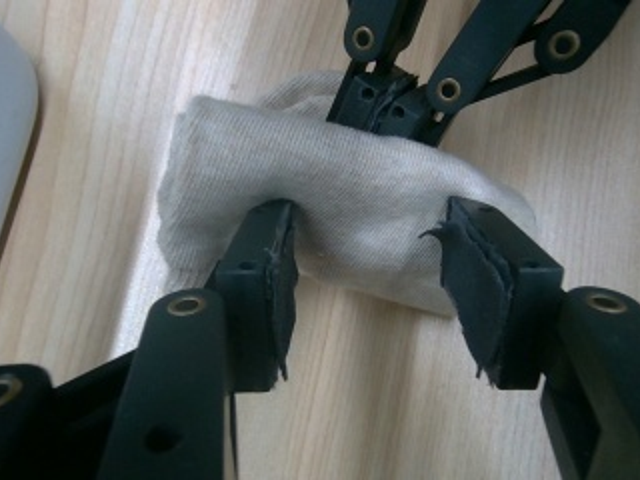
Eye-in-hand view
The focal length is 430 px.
(1) So how far away from us is the sock at [367, 189] in this picture?
A. 45mm B. 86mm
Solution: B
(2) How far into the scene is the point at [623, 215], counting from the camera?
A. 133mm B. 201mm
Solution: A
(3) What distance separates the point at [621, 185] from the sock at [367, 189]?
A. 320mm B. 101mm C. 56mm D. 180mm
Solution: B
(4) From the camera, how far is the point at [621, 185]?
A. 135mm B. 237mm
Solution: A
(5) How far is the point at [495, 67] from me, looking through this camera?
A. 82mm B. 48mm
Solution: A
(6) the depth at the point at [349, 49]?
A. 248mm B. 93mm C. 152mm
Solution: B
